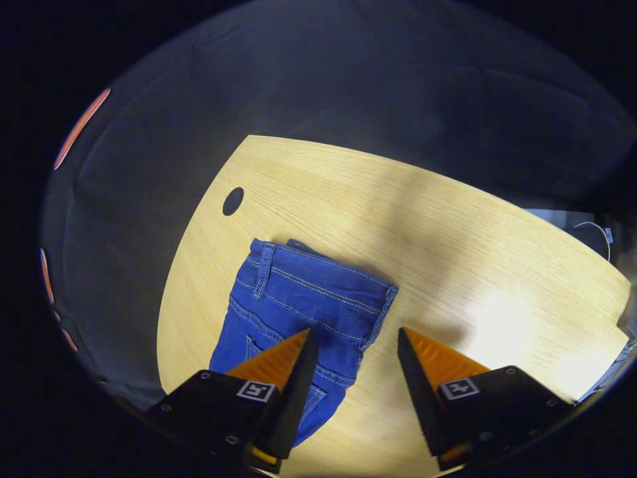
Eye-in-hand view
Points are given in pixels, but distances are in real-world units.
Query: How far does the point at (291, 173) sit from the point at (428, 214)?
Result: 7.7 inches
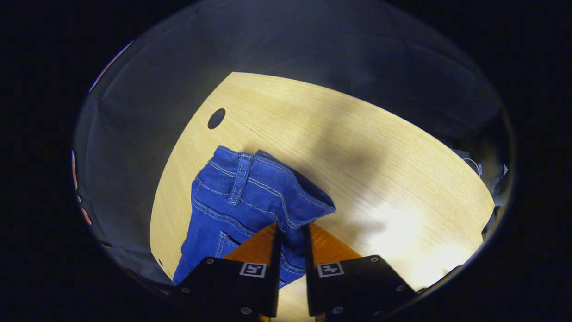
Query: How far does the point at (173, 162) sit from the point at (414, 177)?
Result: 20.9 inches
